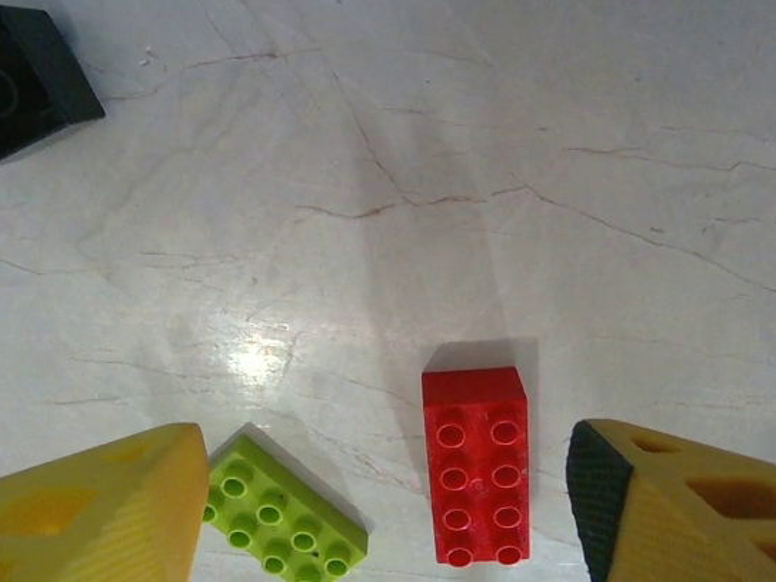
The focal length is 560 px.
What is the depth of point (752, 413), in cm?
18.8
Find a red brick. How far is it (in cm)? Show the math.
Pixel: (473, 465)
Edges: (429, 469), (529, 463)
Size in pixels = sqrt((529 - 429)^2 + (469 - 463)^2) = 100 px
True size ≈ 3.1 cm
Distance from the camera = focal length * true size / size in pixels = 560 * 3.1 / 100 = 17.4 cm
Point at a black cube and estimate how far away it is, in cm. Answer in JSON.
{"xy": [13, 82], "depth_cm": 14.2}
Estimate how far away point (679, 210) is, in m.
0.17
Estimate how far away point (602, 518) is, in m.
0.08
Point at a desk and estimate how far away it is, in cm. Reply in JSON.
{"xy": [572, 110], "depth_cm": 16.0}
